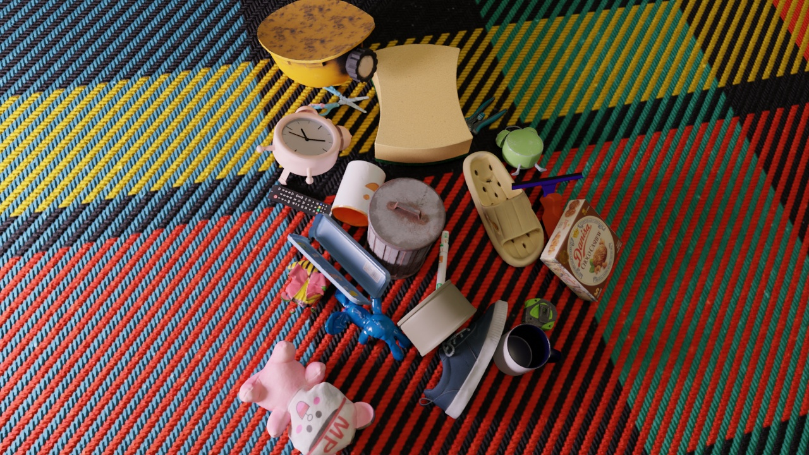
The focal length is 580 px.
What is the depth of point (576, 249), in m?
1.107
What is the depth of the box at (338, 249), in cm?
104.9
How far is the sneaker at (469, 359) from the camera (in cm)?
104.3
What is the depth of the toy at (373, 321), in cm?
104.9
